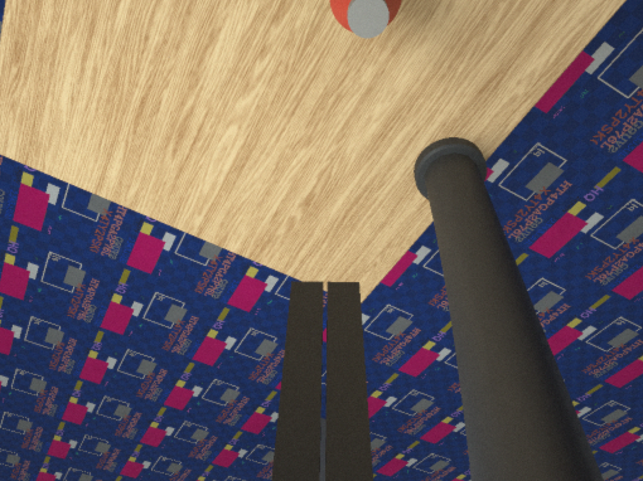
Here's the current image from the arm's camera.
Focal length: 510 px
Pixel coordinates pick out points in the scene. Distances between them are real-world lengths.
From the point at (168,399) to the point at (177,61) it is 2.08 metres.
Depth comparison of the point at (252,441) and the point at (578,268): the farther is the point at (252,441).
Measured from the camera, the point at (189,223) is 0.73 metres away.
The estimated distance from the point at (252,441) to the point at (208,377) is 0.54 metres.
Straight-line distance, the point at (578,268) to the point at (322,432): 1.32 metres.
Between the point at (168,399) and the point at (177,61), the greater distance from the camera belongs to the point at (168,399).
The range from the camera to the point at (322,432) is 2.35 metres.
